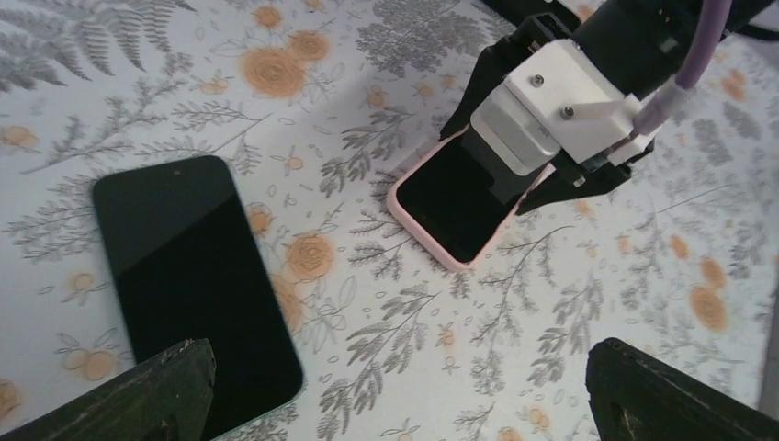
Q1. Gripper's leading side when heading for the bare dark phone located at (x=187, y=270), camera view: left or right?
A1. left

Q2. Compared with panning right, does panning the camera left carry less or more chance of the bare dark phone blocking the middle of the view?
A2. more

